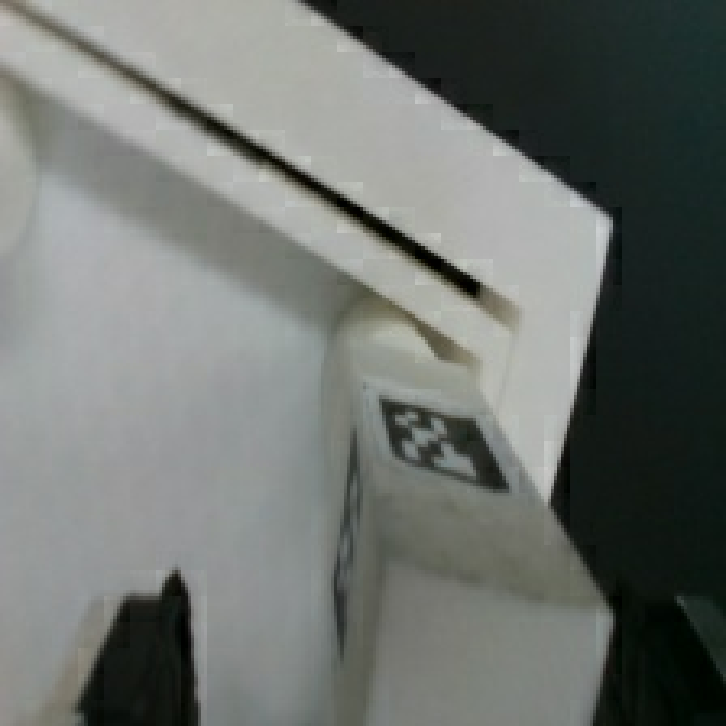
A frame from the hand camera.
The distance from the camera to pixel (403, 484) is 8 centimetres.
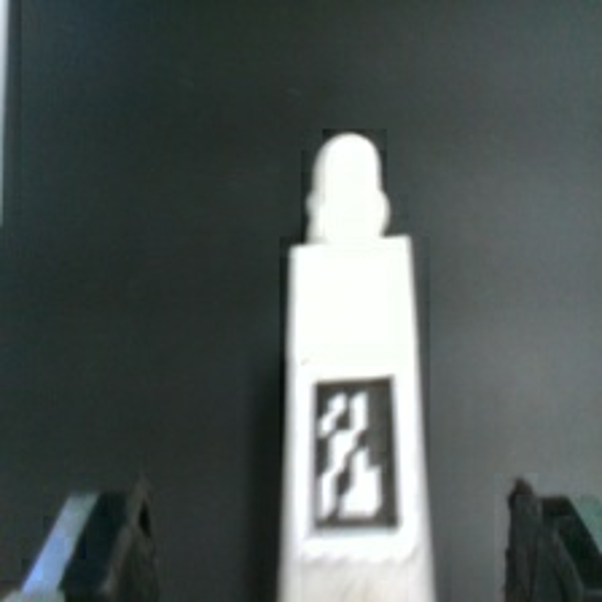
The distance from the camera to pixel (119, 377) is 18 centimetres.
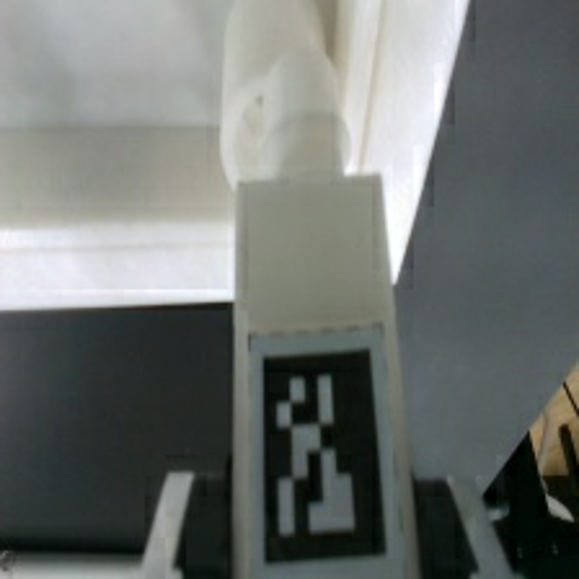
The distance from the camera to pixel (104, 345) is 22 centimetres.
